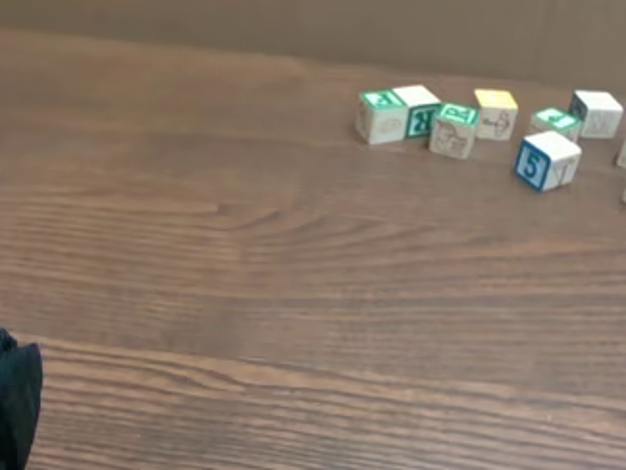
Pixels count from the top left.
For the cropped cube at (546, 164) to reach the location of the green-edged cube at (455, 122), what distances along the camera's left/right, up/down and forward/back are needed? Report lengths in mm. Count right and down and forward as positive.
[-58, -31, 28]
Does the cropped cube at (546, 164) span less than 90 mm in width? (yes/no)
yes
